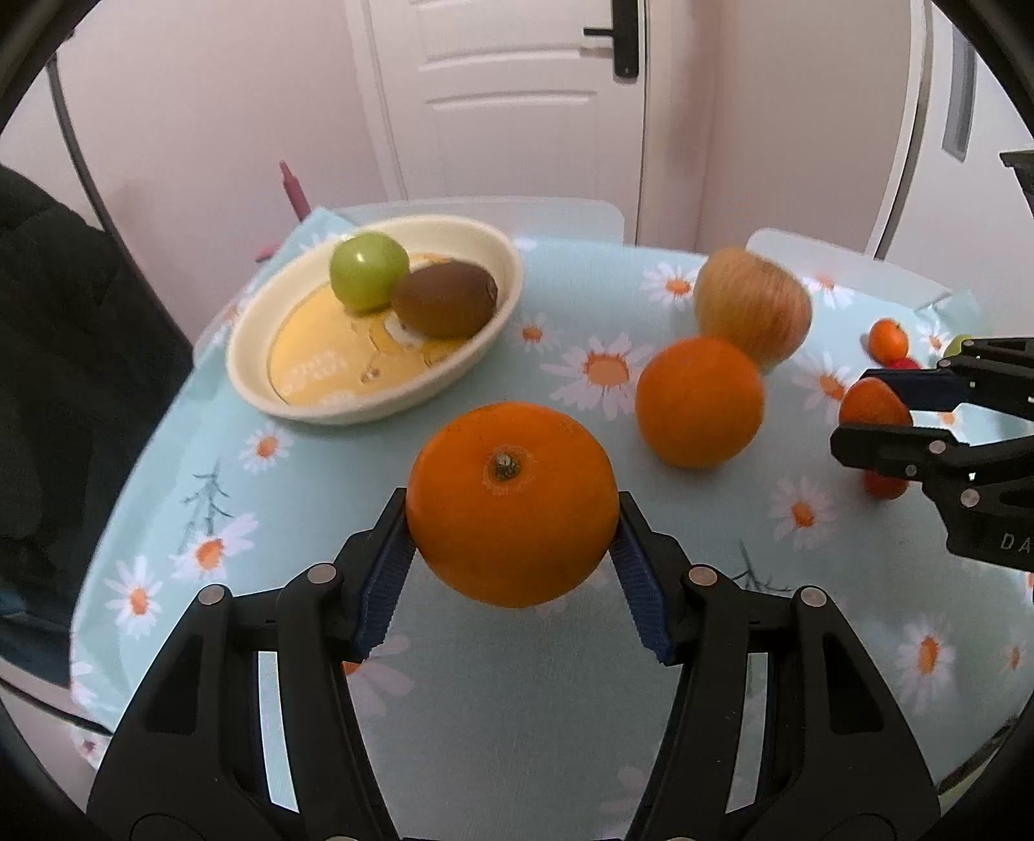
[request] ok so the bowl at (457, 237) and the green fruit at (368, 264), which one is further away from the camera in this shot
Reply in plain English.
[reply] Measured from the camera, the farther of the bowl at (457, 237) and the green fruit at (368, 264) is the bowl.
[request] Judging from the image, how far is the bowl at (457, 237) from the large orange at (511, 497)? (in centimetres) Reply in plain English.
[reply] As the crow flies, the bowl at (457, 237) to the large orange at (511, 497) is 24.4 centimetres.
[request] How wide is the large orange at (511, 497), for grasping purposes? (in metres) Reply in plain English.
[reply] A gripper closing on the large orange at (511, 497) needs an opening of about 0.052 metres.
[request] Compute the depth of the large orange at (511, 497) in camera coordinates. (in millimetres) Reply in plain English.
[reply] The camera is separated from the large orange at (511, 497) by 85 millimetres.
